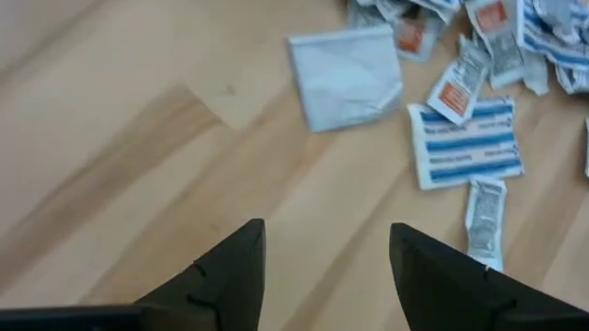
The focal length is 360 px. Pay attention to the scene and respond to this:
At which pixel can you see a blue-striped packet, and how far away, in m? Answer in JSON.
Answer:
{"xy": [466, 141], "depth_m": 0.226}

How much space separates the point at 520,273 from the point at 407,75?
15.4 centimetres

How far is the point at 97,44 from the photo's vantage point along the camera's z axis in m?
0.168

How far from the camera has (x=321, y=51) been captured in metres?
0.200

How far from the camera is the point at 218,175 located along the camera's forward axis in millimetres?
180

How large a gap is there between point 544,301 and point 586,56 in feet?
0.906

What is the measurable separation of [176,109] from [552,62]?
0.862 feet

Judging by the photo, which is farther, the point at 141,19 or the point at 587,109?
the point at 587,109

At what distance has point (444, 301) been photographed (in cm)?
7.4

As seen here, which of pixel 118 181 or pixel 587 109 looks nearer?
pixel 118 181

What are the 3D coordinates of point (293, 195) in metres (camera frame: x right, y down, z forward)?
(0.000, 0.016, 0.192)

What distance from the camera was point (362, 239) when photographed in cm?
20.2

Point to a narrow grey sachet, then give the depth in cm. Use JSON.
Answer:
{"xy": [485, 209], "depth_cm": 22.5}

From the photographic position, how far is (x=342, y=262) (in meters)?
0.197

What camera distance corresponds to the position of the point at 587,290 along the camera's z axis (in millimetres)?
253

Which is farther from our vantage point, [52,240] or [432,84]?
[432,84]

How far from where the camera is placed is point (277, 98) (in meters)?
0.193

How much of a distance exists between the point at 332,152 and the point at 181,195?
84mm

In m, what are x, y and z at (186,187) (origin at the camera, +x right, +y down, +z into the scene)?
(-0.053, 0.011, 0.175)
